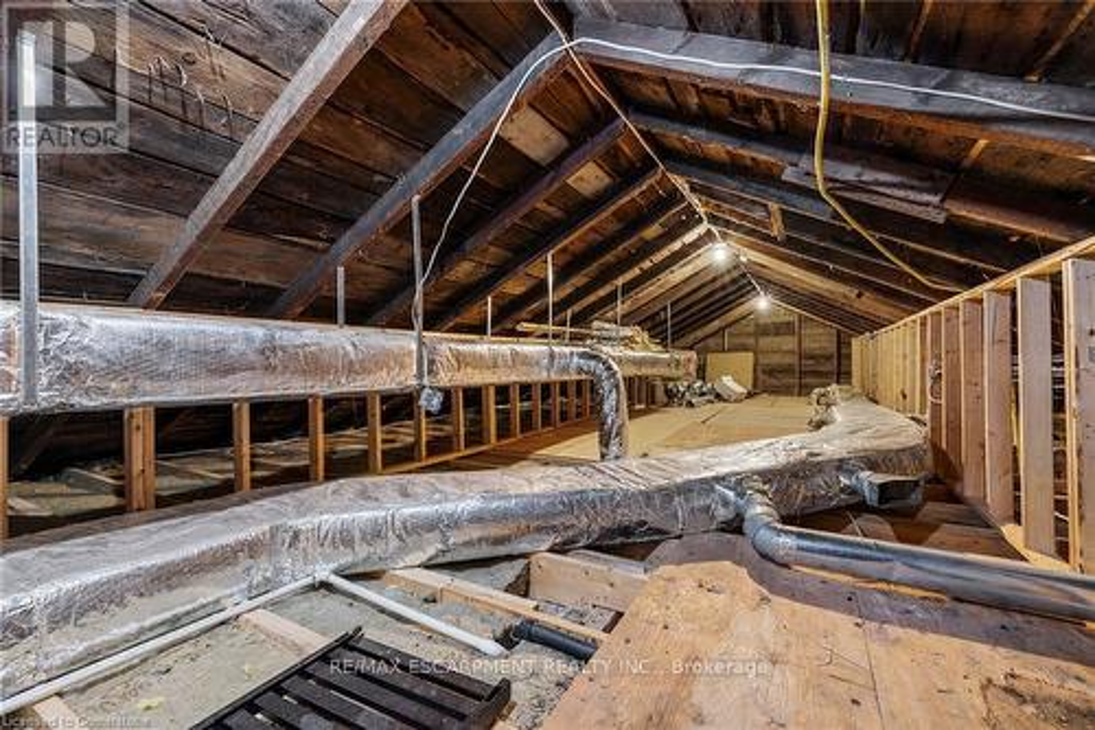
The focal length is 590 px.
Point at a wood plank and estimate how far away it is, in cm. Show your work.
Position in the image: (425, 172)
Edges: (270, 314), (559, 42)
Apparent size = sqrt((559 - 270)^2 + (314 - 42)^2) = 397 px
Real size ≈ 170.0 cm
Depth = focal length * real size / apparent size = 590 * 170.0 / 397 = 252.6 cm
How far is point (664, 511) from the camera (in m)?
2.17
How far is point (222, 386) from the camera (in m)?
1.62
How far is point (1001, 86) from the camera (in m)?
1.50
